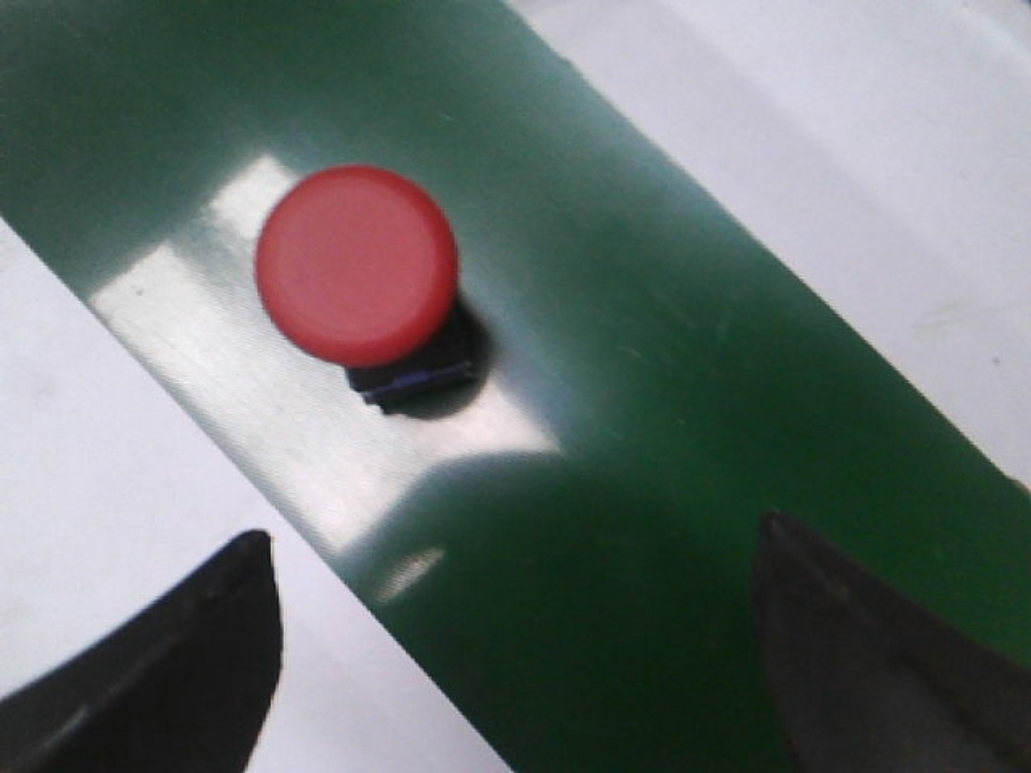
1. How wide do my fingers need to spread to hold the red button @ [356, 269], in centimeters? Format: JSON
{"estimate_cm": 3.5}
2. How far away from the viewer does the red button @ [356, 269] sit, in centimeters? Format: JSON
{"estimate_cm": 13.9}
